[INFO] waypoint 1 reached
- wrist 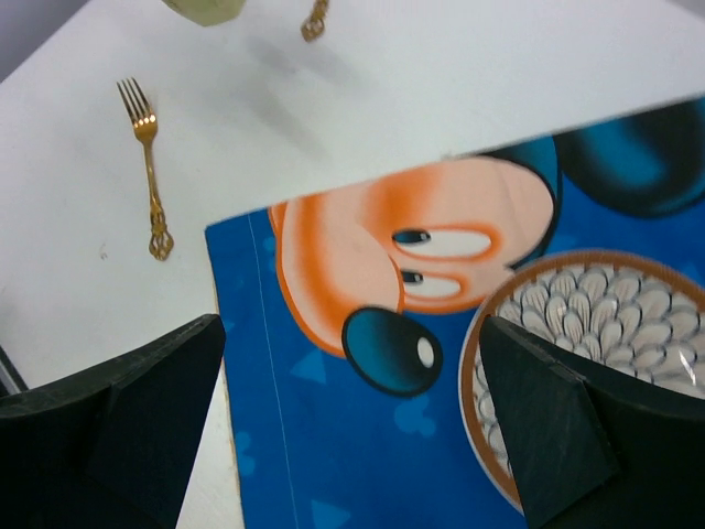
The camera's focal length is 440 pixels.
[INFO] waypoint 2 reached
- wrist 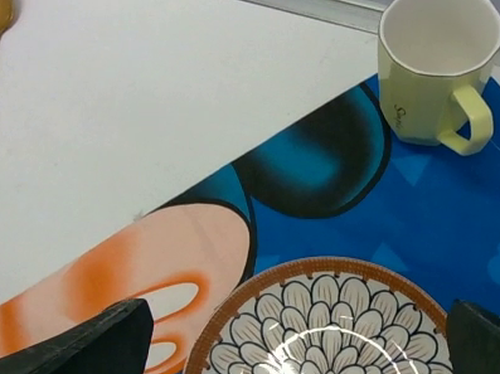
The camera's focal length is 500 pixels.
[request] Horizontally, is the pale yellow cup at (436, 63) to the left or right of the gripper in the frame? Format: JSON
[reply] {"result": "right"}
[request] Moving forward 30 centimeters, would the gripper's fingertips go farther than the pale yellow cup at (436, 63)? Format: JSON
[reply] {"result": true}
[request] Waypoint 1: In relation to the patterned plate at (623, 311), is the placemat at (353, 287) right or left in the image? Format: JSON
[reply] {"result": "left"}
